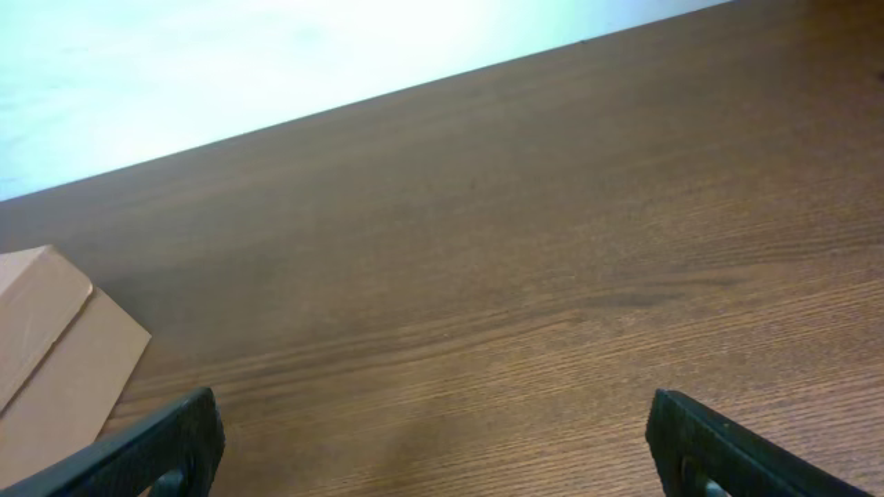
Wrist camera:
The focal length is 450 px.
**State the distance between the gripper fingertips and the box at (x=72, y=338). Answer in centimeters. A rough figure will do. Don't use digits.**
Twenty-nine centimetres.

